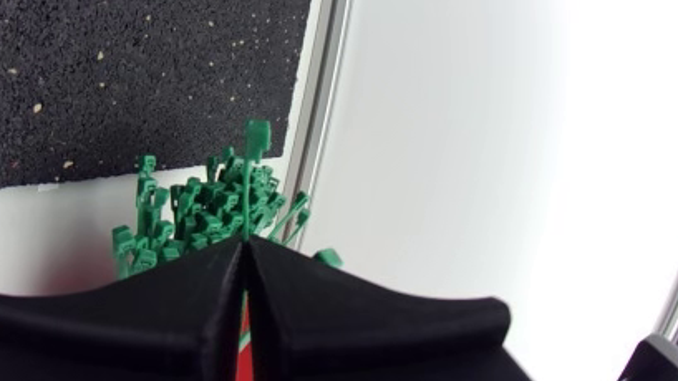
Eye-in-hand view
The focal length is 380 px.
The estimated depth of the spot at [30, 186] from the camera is 0.14 meters.
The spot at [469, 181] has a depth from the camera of 0.54 meters.
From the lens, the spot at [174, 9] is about 0.20 meters away.
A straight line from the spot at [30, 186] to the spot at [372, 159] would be 0.47 meters long.
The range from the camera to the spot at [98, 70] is 0.16 meters.
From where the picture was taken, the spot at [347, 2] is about 0.50 meters away.
